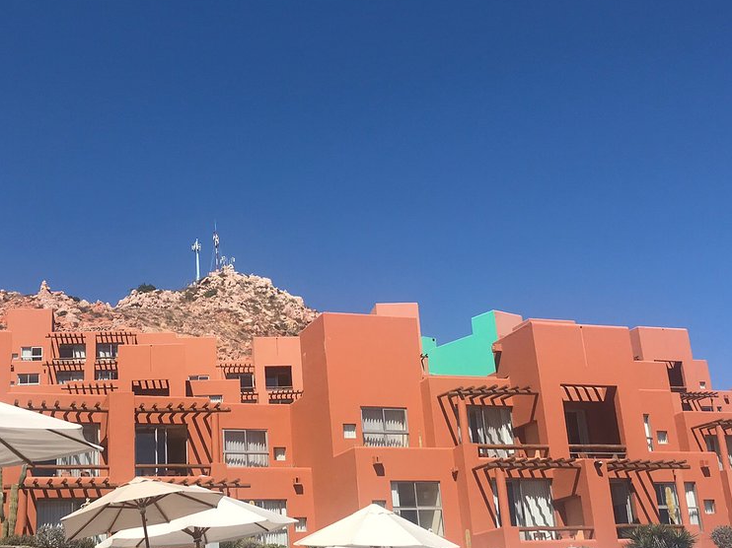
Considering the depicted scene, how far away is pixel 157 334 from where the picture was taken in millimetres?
59255

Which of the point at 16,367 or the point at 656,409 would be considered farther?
the point at 16,367

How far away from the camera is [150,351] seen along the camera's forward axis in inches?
1828

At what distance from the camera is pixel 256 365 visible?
53.4m

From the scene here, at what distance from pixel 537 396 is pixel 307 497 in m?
8.72

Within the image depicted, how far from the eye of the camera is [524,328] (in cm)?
3532

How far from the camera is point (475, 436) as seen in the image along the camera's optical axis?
34368 mm

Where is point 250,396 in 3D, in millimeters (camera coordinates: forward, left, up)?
(49803, 6044, -6422)

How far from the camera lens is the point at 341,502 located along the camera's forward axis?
3065 cm

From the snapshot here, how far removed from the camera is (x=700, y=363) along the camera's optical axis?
56591mm

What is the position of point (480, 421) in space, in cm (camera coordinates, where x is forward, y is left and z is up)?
(3486, -409, -531)

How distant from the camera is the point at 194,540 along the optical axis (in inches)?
580

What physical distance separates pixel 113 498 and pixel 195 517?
1.59 meters

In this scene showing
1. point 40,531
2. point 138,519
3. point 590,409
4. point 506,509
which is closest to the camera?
point 138,519

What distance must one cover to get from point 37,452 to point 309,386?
2431 cm

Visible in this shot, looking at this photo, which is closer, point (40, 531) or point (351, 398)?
point (40, 531)

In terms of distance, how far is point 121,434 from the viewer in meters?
29.9

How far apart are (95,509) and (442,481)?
20.0 m

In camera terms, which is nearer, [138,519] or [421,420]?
[138,519]

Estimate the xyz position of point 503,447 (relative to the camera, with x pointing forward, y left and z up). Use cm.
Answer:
(3153, -444, -567)

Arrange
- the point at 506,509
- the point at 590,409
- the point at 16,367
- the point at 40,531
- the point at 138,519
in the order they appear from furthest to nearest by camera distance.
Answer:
the point at 16,367
the point at 590,409
the point at 506,509
the point at 40,531
the point at 138,519

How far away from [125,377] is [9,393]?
629 inches

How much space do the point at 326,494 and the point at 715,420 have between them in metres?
17.2
